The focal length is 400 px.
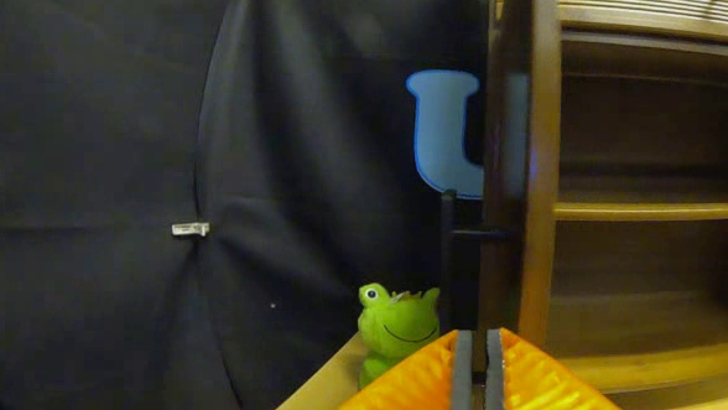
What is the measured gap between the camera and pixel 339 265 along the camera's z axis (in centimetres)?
89.1

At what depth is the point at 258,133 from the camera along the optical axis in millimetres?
889

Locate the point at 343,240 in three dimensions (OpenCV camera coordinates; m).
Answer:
(-0.047, 0.090, 0.874)

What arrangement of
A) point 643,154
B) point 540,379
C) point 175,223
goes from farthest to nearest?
1. point 175,223
2. point 643,154
3. point 540,379

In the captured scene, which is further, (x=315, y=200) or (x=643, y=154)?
(x=315, y=200)

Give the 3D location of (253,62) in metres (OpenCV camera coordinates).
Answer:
(-0.286, -0.369, 0.881)

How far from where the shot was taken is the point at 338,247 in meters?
0.885

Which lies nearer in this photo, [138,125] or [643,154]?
[643,154]

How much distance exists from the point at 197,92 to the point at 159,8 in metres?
0.247

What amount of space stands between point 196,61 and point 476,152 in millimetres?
689

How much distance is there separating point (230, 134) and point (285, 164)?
0.154m

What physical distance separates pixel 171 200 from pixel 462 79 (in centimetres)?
69.1

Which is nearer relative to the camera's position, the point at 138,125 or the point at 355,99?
the point at 138,125

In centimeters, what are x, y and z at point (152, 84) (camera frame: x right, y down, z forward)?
(-45.5, -24.7, 70.6)

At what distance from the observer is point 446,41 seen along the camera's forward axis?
2.605 ft

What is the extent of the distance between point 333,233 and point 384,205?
5.28 inches

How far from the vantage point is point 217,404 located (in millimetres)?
821

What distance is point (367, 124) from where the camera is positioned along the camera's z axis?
0.847 metres

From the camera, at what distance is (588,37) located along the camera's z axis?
13.06 inches

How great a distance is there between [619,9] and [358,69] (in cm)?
62.0

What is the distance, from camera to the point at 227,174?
87.6cm

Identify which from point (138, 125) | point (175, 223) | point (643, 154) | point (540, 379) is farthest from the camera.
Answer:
point (175, 223)

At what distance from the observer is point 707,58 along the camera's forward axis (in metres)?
0.298
